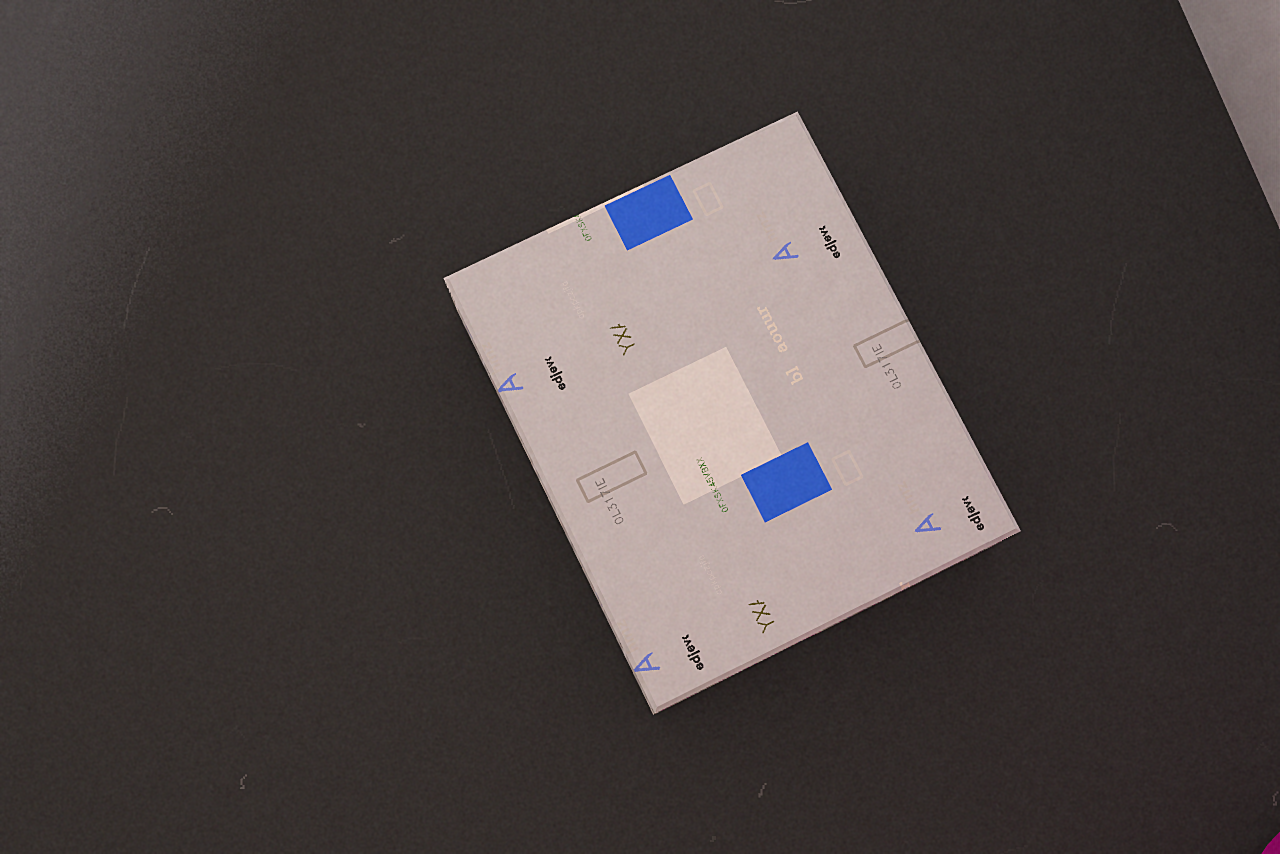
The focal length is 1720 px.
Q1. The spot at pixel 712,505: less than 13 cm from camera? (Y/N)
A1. N

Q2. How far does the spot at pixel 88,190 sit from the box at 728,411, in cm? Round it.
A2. About 14 cm.

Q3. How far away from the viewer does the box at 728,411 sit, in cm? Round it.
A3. The camera is 30 cm from the box at 728,411.

